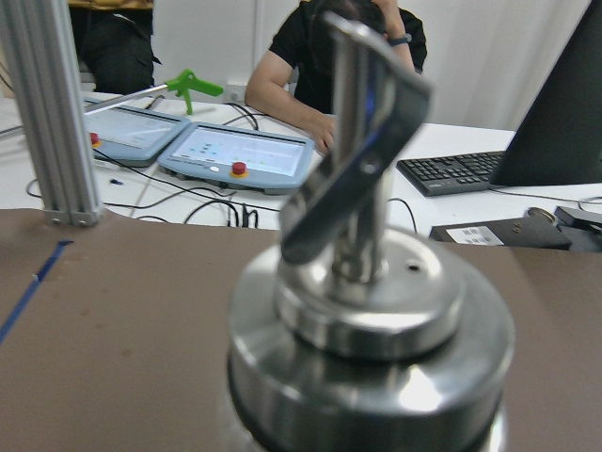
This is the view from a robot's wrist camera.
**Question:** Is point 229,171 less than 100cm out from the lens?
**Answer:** yes

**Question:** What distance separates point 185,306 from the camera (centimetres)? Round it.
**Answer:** Approximately 49cm.

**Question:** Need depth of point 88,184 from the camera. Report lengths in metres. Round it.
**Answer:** The camera is 0.54m from point 88,184.

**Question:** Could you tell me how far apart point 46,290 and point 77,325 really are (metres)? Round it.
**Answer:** Estimated: 0.07m.

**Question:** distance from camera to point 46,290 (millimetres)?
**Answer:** 484mm.

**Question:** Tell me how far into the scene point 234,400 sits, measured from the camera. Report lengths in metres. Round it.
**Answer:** Around 0.16m.

